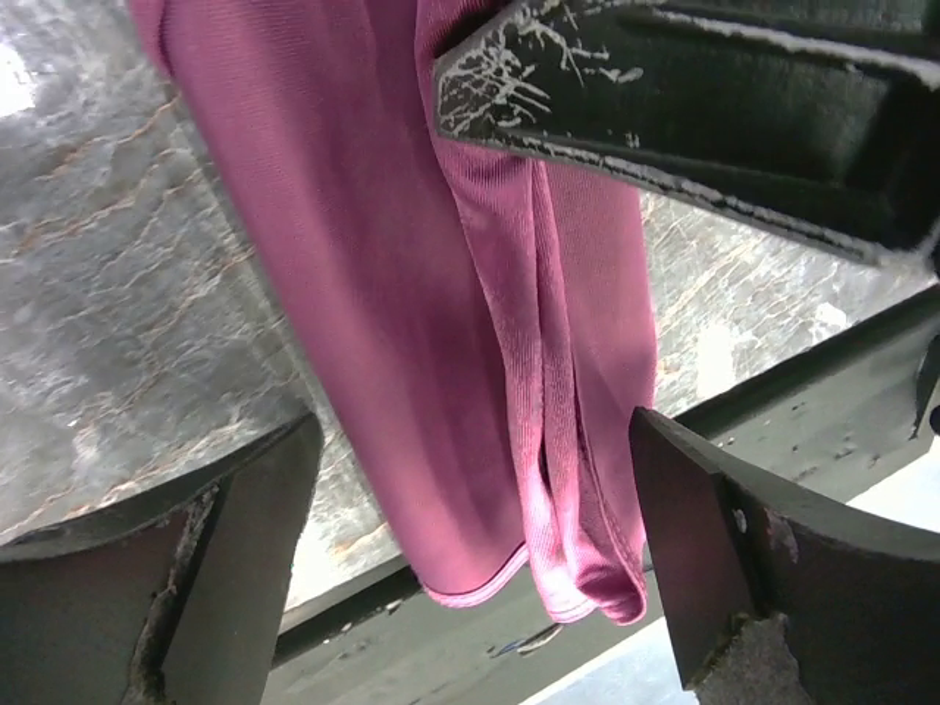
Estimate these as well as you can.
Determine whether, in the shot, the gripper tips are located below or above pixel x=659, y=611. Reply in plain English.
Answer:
In the shot, the gripper tips are above pixel x=659, y=611.
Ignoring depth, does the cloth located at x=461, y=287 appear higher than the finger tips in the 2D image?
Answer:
Yes.
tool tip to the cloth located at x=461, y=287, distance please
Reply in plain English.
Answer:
Something like 4 centimetres.
